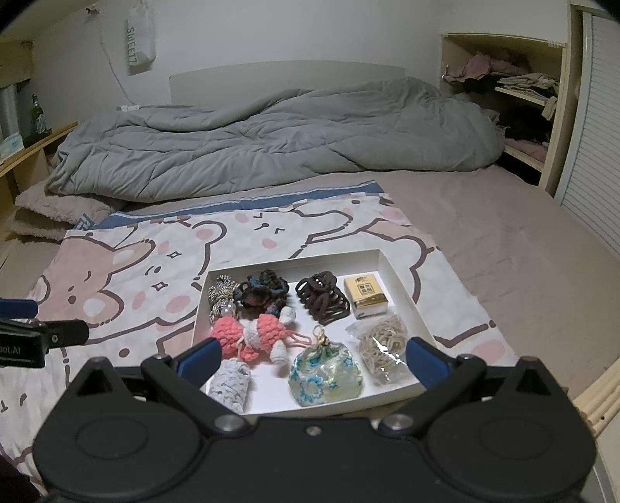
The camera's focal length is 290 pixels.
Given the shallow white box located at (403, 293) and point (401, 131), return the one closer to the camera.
the shallow white box located at (403, 293)

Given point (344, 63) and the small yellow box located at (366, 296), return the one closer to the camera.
the small yellow box located at (366, 296)

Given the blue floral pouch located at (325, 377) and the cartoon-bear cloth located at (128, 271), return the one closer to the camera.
the blue floral pouch

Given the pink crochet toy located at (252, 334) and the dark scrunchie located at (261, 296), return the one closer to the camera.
the pink crochet toy

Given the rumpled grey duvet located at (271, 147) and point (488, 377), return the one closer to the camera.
point (488, 377)

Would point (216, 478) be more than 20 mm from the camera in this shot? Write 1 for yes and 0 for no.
1

